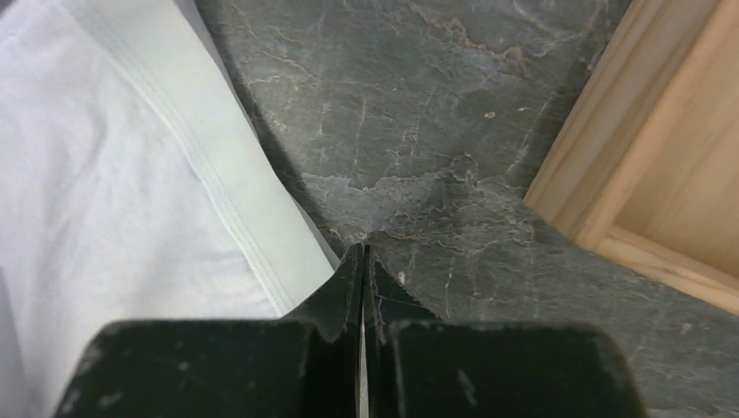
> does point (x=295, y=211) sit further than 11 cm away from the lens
yes
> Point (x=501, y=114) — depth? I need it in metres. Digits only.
0.141
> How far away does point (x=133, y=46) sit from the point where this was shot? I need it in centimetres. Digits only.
14.2
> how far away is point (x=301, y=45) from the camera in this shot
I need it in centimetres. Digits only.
14.3
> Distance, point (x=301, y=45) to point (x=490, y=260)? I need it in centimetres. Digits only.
11.3
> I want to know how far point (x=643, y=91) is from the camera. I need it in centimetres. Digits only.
9.9
